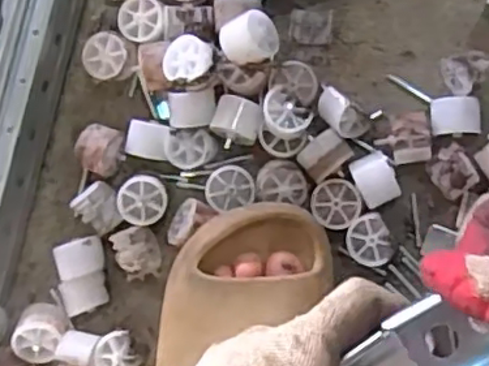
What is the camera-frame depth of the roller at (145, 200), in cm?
53.7
